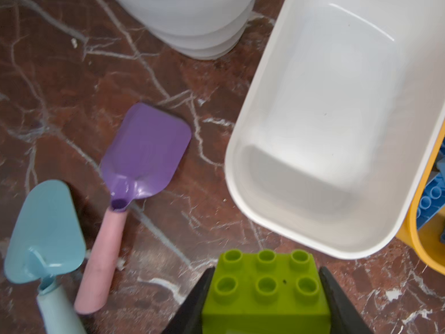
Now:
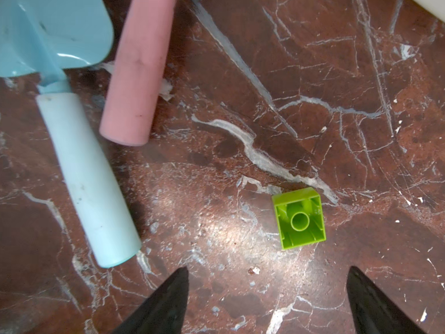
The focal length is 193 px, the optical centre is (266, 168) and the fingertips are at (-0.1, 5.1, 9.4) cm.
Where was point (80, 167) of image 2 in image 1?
out of view
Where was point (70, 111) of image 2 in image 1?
[56, 300]
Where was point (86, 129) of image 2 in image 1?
[66, 308]
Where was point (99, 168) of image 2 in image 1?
[73, 330]
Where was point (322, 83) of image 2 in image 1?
[223, 249]
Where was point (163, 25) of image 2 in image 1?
[113, 245]
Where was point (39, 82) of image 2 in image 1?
[40, 284]
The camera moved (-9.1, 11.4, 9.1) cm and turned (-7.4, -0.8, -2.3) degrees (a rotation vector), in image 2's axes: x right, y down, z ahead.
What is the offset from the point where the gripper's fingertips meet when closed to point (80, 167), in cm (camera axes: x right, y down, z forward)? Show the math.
In image 1: out of view, so can't triangulate
Estimated depth ≈ 11.2 cm
Right of the camera = (x - centre x) × depth / focal length = (80 - 266) × 11.2 / 193 = -10.8 cm
Down from the camera = (y - centre y) × depth / focal length = (167 - 168) × 11.2 / 193 = -0.1 cm
Offset = (right, down, depth) - fingertips = (-10.8, -0.1, 11.2) - (-0.1, 5.1, 9.4) = (-10.7, -5.2, 1.8) cm
Between the fingers? no
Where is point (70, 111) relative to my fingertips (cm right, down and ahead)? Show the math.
In image 1: (56, 300)
Lens distortion: small, but non-square pixels can throw off triangulation
Estimated depth ≈ 10.7 cm
Right of the camera ≈ -10.9 cm
Down from the camera ≈ -3.0 cm
Offset = (right, down, depth) - fingertips = (-10.9, -3.0, 10.7) - (-0.1, 5.1, 9.4) = (-10.8, -8.1, 1.3) cm
Between the fingers? no
